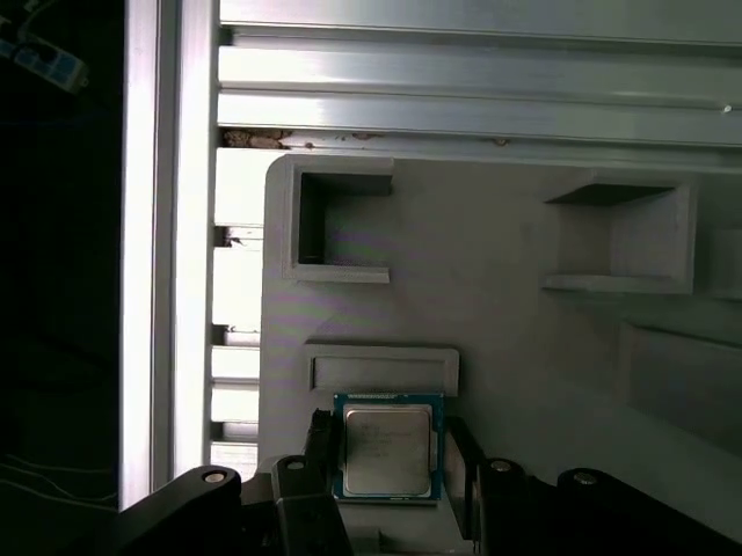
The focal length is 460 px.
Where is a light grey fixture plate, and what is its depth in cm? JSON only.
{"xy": [339, 367], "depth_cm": 17.1}
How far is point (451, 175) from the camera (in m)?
0.177
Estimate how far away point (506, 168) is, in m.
0.176
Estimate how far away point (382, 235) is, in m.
0.178
